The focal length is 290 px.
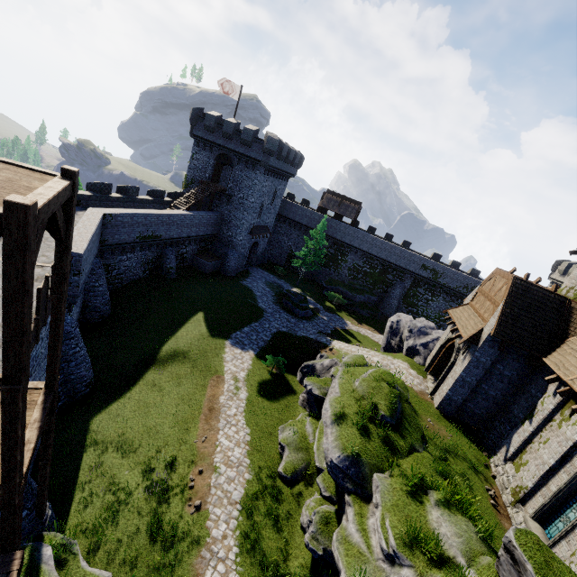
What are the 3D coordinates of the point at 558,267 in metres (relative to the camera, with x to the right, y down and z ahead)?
(40.01, -3.14, 42.75)

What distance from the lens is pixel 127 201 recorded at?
27469mm

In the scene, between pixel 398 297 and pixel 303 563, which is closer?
pixel 303 563

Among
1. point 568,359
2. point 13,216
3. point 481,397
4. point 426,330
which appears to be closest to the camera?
point 13,216

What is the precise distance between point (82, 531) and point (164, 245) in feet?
76.3

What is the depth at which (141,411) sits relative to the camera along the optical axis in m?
17.4

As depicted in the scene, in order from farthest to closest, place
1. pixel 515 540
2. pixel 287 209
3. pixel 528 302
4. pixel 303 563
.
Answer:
pixel 287 209, pixel 528 302, pixel 303 563, pixel 515 540

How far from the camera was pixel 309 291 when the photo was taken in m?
42.1

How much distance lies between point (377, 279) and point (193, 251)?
91.9 feet

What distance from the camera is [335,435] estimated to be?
1326 cm

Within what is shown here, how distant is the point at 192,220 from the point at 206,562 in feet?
91.4

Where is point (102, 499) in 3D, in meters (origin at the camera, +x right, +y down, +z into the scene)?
(-8.14, 9.24, 12.61)

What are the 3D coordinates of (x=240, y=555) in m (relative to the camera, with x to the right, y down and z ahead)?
(-1.89, 10.48, 11.31)

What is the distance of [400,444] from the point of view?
1334 cm

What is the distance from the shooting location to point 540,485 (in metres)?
12.5

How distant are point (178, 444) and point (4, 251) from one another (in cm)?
1495

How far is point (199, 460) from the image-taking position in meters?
14.6

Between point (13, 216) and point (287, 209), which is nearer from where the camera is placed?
point (13, 216)

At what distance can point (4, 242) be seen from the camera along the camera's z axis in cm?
371

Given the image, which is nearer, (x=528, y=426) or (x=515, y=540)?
(x=515, y=540)

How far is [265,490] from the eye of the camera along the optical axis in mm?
13914

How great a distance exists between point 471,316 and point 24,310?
2176 centimetres

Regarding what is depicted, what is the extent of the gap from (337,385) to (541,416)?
974 cm
